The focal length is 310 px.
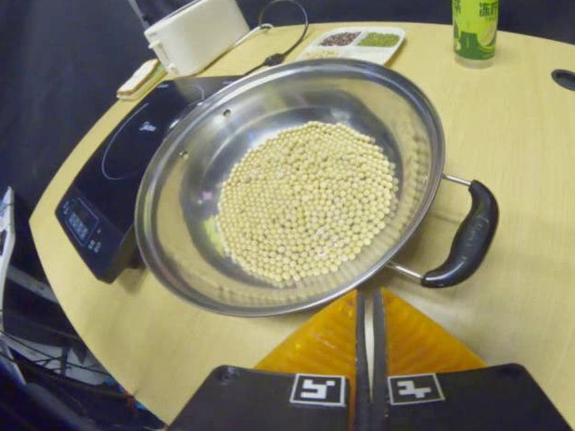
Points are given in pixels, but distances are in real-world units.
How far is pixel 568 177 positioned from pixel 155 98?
1.966ft

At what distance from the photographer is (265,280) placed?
0.838 feet

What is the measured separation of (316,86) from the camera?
291 millimetres

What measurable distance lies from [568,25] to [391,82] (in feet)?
1.734

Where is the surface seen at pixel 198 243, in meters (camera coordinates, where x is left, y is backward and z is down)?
(0.088, -0.282, 0.032)

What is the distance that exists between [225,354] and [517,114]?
41.5 centimetres

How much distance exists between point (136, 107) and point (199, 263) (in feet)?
1.255

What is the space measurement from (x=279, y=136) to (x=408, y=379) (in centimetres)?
30.8

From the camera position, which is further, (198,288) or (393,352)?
(198,288)

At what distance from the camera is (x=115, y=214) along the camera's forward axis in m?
0.317

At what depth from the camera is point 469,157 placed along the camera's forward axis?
24.4 centimetres

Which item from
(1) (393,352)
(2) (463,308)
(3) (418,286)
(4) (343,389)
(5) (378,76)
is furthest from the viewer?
(5) (378,76)

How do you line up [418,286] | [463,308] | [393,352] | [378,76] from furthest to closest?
1. [378,76]
2. [418,286]
3. [463,308]
4. [393,352]

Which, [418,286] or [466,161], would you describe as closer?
[418,286]

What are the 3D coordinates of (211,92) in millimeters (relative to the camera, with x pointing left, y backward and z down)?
(117, -384, -191)

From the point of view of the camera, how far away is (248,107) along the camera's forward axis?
0.322 meters

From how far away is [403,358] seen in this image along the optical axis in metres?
0.087

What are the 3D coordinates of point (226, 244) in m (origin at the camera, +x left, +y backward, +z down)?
(0.061, -0.291, 0.033)

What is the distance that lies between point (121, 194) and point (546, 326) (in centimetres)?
45.5

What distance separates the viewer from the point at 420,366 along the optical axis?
0.081 m

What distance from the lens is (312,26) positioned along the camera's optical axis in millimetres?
526

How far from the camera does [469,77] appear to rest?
0.968 ft

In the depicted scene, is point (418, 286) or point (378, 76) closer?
point (418, 286)
